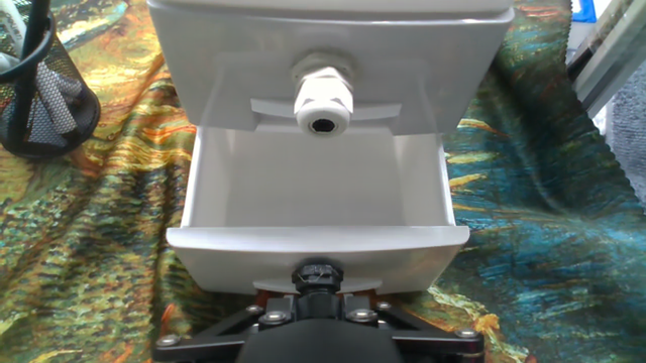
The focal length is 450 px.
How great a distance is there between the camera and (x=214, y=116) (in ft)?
0.89

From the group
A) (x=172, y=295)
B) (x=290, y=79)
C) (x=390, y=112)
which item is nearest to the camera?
(x=290, y=79)

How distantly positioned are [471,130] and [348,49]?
21.5cm

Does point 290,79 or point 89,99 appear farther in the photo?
point 89,99

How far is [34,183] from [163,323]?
0.494ft

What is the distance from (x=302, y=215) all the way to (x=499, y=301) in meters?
0.15

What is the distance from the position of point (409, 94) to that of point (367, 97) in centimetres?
2.3

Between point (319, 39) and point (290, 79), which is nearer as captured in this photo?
point (319, 39)

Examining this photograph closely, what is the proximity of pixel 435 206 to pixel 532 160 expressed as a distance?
151 millimetres

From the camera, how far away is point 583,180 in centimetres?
35.9

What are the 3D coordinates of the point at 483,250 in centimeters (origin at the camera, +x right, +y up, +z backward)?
(11.6, -5.4, -33.6)

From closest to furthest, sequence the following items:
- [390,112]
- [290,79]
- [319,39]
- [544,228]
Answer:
[319,39] < [290,79] < [390,112] < [544,228]

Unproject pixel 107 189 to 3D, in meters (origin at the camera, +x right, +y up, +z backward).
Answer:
(-0.156, -0.008, -0.326)

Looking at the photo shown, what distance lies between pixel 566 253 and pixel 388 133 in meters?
0.16

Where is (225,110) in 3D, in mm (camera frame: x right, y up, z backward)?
(-59, 39, -266)

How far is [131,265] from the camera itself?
31.4cm

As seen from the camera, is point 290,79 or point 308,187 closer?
point 290,79

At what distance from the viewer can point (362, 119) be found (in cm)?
27.2

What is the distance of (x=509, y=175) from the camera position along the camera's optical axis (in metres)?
0.38

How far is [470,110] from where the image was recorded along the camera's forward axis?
0.42m

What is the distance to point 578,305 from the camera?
1.054 ft

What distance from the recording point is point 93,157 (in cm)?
35.2

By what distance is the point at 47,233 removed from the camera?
0.32 m
